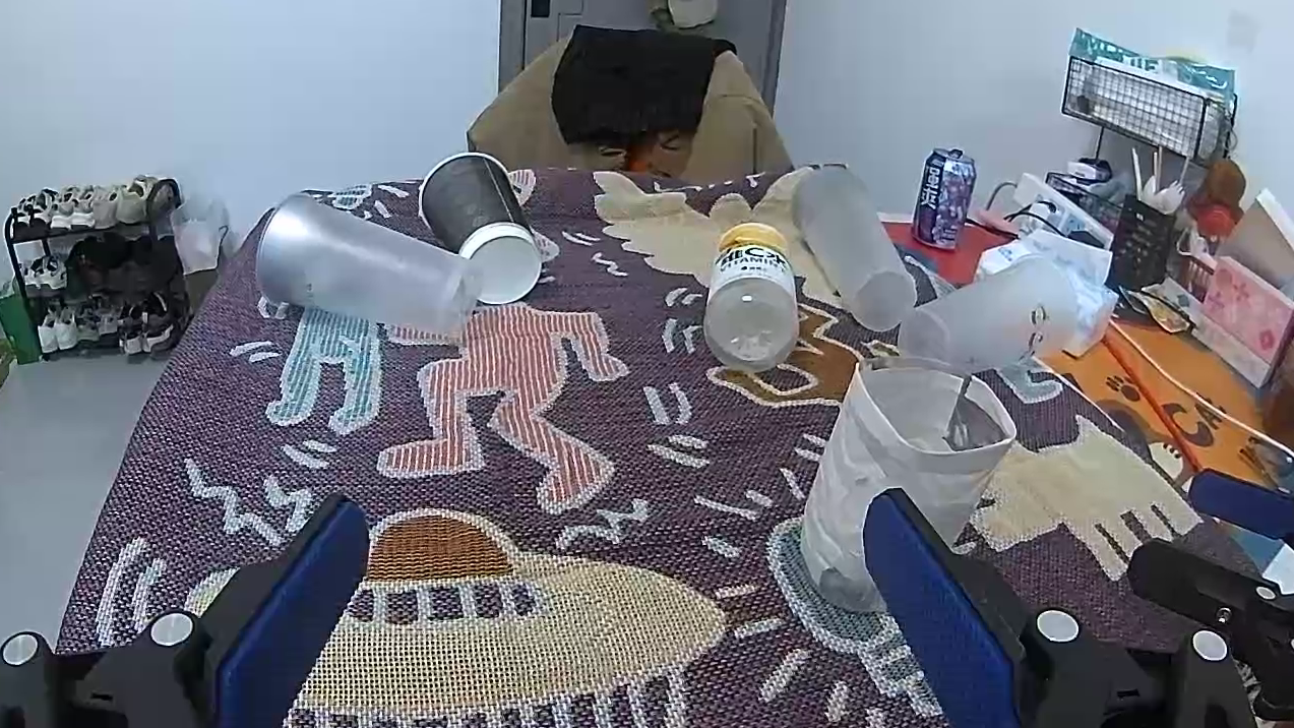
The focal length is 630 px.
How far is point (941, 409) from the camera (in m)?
0.25
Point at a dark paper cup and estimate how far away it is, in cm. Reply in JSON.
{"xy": [469, 201], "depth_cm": 47.8}
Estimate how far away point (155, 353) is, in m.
1.56
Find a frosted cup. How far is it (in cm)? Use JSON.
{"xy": [321, 256], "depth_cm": 39.9}
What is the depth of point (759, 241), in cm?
45.1
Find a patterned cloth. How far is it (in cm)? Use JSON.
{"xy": [588, 706], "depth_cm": 20.6}
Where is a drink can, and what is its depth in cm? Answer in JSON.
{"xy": [948, 174], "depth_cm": 62.6}
